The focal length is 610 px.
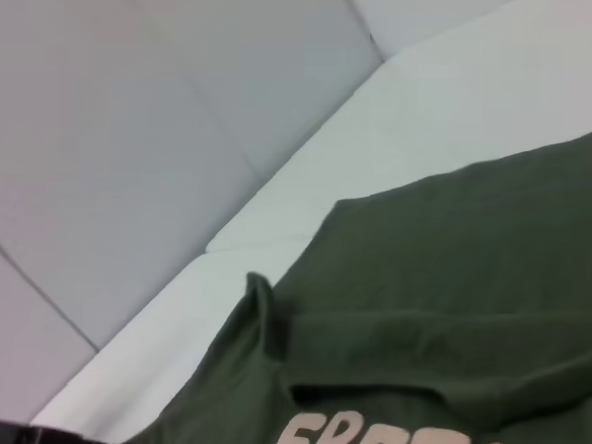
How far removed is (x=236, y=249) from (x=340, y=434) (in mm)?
492

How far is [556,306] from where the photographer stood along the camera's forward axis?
36.8 cm

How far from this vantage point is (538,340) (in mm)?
344

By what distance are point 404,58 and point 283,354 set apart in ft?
2.699

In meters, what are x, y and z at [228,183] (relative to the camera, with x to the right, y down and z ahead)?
(-0.113, -0.064, 1.033)

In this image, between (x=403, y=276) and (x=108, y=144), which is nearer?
(x=403, y=276)

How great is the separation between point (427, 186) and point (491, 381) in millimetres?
340

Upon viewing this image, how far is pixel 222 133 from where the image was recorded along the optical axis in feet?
3.390

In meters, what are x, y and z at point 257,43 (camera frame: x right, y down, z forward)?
(-0.067, -0.316, 1.089)

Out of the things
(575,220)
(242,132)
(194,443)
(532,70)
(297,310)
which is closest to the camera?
(575,220)

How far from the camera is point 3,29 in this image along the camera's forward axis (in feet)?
2.734

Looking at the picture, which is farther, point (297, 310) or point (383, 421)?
point (297, 310)

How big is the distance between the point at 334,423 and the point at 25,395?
559 millimetres

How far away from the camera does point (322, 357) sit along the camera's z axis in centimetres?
48.2

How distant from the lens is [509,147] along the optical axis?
0.593 metres

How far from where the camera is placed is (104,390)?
735 mm

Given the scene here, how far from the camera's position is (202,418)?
0.523 m

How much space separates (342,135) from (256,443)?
2.163 feet

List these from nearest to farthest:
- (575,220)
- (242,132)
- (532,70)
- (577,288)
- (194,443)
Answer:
(577,288)
(575,220)
(194,443)
(532,70)
(242,132)

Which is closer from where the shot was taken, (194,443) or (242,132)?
(194,443)

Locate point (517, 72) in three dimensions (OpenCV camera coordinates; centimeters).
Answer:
(27.1, -18.3, 75.2)

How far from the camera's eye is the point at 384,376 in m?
0.402

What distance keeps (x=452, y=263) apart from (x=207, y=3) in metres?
0.727
